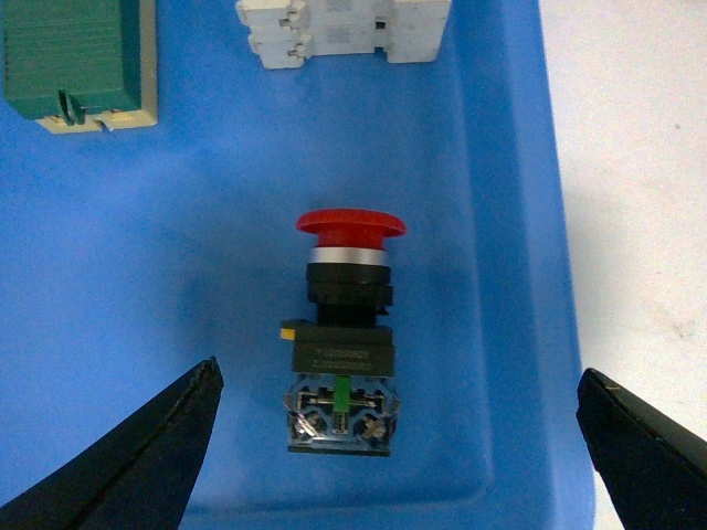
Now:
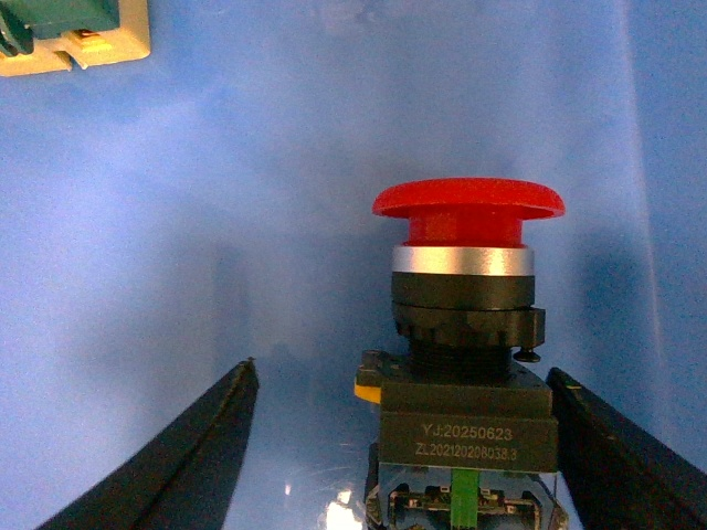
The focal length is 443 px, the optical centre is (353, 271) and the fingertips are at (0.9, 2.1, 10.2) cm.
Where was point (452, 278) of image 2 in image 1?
[339, 265]
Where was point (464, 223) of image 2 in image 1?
[348, 234]
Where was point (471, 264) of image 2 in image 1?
[350, 257]
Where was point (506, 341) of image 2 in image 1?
[368, 302]
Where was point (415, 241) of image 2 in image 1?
[320, 244]
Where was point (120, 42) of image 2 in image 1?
[138, 116]
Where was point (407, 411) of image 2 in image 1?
[309, 342]
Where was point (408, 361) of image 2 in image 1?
[315, 319]
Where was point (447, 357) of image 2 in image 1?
[336, 313]
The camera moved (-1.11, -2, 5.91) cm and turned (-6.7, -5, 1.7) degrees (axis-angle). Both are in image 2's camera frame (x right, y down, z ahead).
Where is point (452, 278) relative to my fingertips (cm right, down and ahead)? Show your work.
Same point in image 1: (339, 265)
Lens distortion: small
Without the rotation = (339, 265) rotated by (6.7, 5, -1.7) degrees = (377, 213)
Parallax in x = 377 - 452 = -75 px
Pixels from centre = 377 - 353 = 24 px
Depth = (focal length · move right - pixels from centre · move ahead) / parallax = (443 · (-1.11) - 24 · 5.91) / (-75) = (-491.73 - 141.84) / (-75) = -633.57 / (-75) = 8.4 cm
Right of the camera = (x - centre x) · depth / focal length = (452 - 353) · 8.4 / 443 = 1.9 cm
Down from the camera = (y - centre y) · depth / focal length = (278 - 271) · 8.4 / 443 = 0.1 cm
Offset = (right, down, depth) - fingertips = (1.9, 0.1, 8.4) - (0.9, 2.1, 10.2) = (1.0, -2.0, -1.8) cm
Between the fingers? no
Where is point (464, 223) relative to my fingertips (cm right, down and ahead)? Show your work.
Same point in image 1: (348, 234)
Lens distortion: small
Without the rotation = (348, 234) rotated by (6.7, 5, -1.7) degrees = (385, 180)
Parallax in x = 385 - 464 = -79 px
Pixels from centre = 385 - 353 = 32 px
Depth = (focal length · move right - pixels from centre · move ahead) / parallax = (443 · (-1.11) - 32 · 5.91) / (-79) = (-491.73 - 189.12) / (-79) = -680.85 / (-79) = 8.6 cm
Right of the camera = (x - centre x) · depth / focal length = (464 - 353) · 8.6 / 443 = 2.2 cm
Down from the camera = (y - centre y) · depth / focal length = (223 - 271) · 8.6 / 443 = -0.9 cm
Offset = (right, down, depth) - fingertips = (2.2, -0.9, 8.6) - (0.9, 2.1, 10.2) = (1.3, -3.0, -1.6) cm
Between the fingers? no
